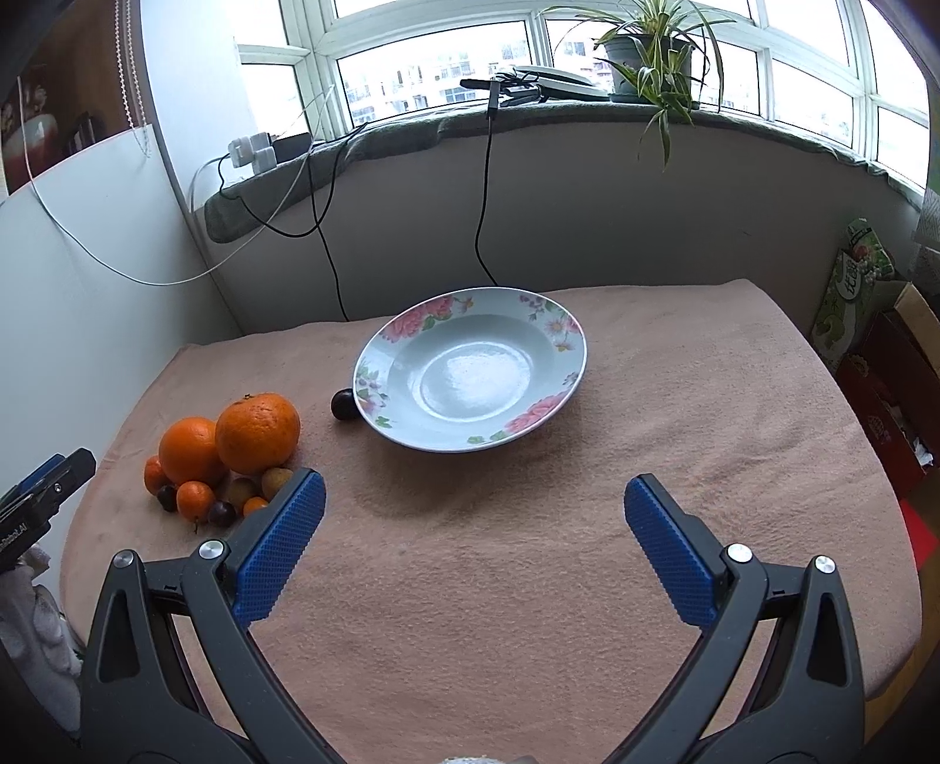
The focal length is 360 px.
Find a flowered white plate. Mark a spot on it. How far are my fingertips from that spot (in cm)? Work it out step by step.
Where the fingertips would meet: at (475, 470), depth ≈ 12.9 cm
Flowered white plate: at (468, 369), depth ≈ 29.9 cm
Forward = object depth - fingertip depth = 29.9 - 12.9 = 17.0 cm
Right of the fingertips ≈ -0.4 cm
Down from the fingertips ≈ -3.7 cm
Total distance = √(forward² + right² + down²) = √(17.0² + (-0.4)² + (-3.7)²) = 17.4 cm
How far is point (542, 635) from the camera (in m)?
0.143
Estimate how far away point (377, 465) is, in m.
0.248
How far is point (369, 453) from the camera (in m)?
0.258
